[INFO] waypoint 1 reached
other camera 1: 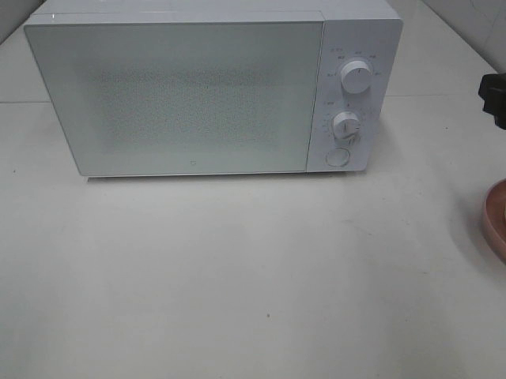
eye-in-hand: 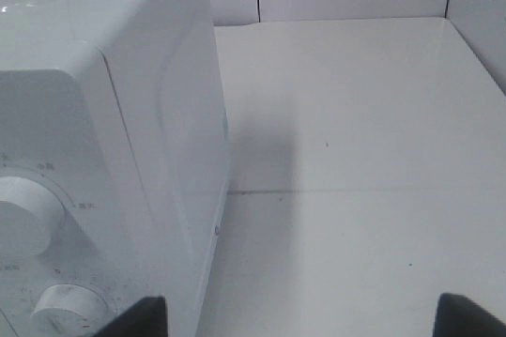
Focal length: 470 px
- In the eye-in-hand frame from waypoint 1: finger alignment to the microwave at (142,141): 8.5 cm left, then 1.3 cm up
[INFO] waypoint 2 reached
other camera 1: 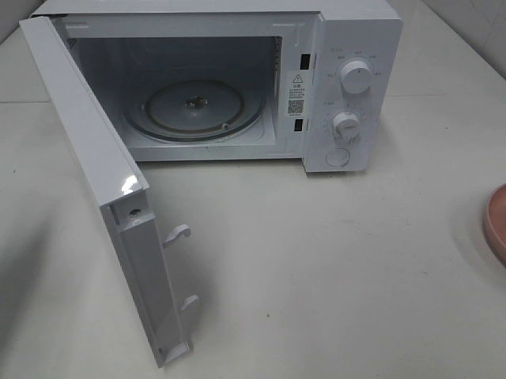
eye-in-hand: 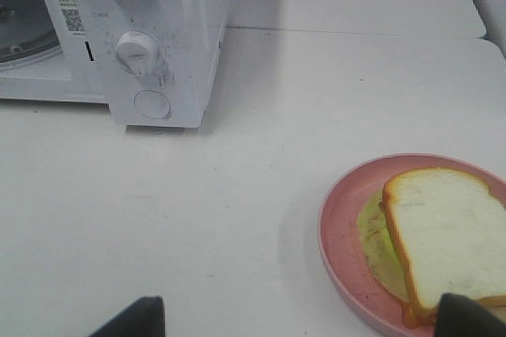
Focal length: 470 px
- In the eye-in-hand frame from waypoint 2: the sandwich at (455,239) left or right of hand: right
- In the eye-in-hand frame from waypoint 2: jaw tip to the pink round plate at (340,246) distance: 30.7 cm
